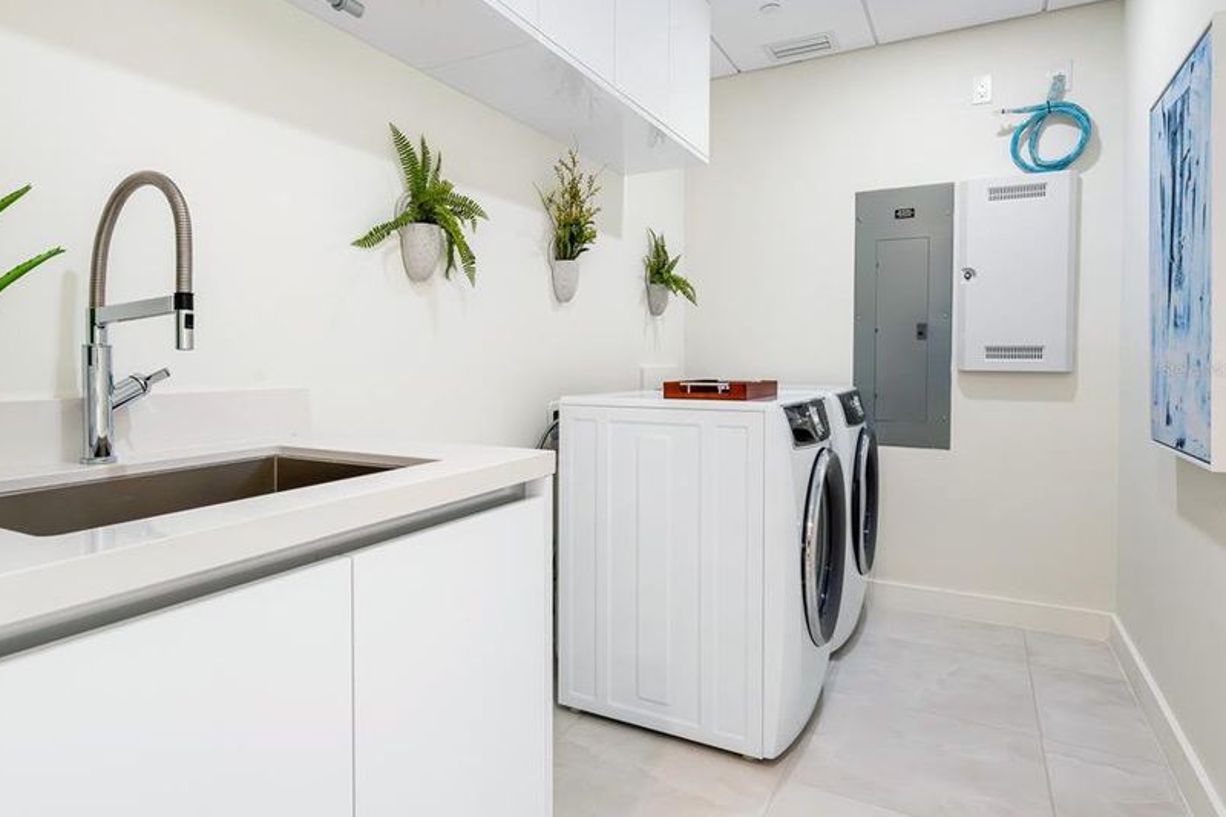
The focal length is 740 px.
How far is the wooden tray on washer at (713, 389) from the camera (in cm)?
219.9
